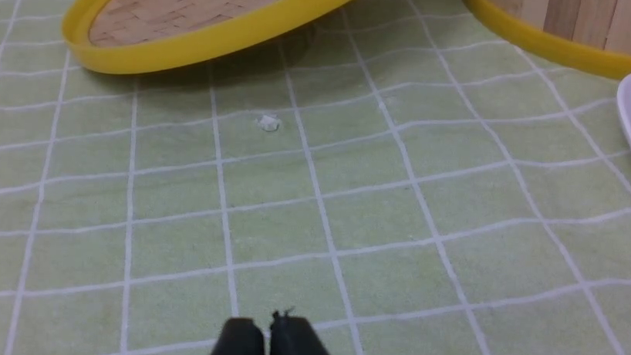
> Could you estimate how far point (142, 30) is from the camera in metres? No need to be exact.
Depth: 0.47 meters.
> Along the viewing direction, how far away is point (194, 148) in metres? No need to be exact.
Maybe 0.38 meters.
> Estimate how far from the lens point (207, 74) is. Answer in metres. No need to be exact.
Estimated at 0.44 meters.
